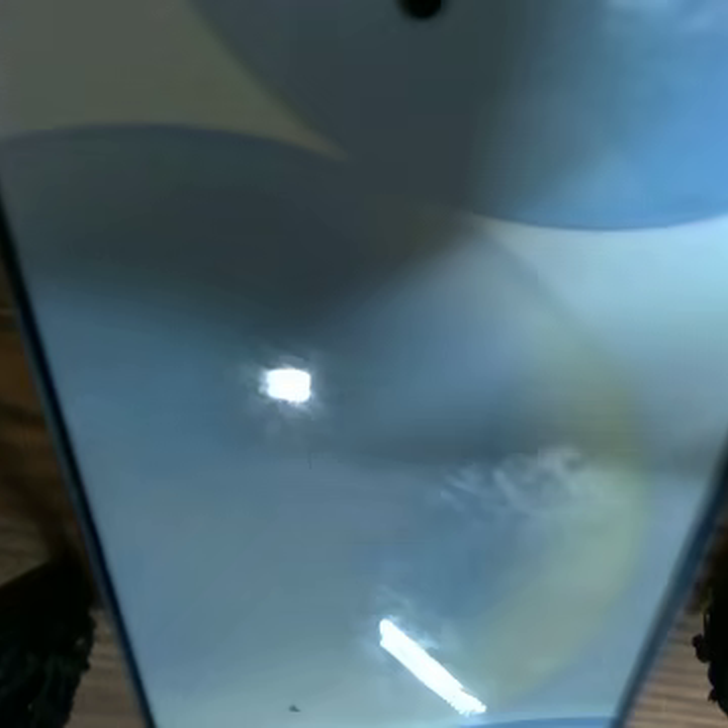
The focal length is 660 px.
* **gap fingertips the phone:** 0.056m
